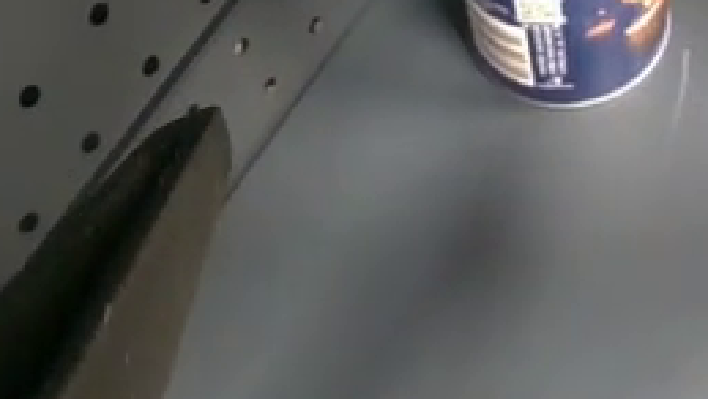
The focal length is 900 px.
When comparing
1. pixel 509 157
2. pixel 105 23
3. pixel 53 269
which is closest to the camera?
pixel 53 269

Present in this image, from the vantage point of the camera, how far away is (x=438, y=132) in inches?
11.26

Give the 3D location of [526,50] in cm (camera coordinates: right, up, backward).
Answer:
(5.1, 4.3, -25.4)

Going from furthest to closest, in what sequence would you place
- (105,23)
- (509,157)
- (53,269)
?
(509,157), (105,23), (53,269)

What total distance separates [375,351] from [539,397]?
0.050m

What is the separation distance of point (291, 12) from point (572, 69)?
3.60 inches

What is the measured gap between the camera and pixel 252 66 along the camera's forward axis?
28.6cm

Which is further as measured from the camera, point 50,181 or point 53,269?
point 50,181

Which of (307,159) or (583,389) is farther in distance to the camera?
(307,159)

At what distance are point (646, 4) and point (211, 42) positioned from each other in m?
0.125

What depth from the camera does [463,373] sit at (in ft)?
0.841

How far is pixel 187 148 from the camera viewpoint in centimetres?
11.6

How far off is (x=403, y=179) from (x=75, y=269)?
193 mm

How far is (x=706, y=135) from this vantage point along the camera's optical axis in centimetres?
26.1

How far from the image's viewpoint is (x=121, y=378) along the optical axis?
3.69 inches

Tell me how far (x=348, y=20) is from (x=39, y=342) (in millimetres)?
233

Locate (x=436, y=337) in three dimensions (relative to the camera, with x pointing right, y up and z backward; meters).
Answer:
(0.025, -0.040, -0.262)

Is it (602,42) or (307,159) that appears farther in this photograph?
(307,159)

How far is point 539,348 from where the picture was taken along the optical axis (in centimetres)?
25.3

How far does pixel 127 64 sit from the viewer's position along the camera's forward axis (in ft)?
0.816

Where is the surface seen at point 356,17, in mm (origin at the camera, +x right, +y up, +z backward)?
(2, 62, -309)

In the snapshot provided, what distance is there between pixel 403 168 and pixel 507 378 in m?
0.075

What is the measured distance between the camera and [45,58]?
226 mm
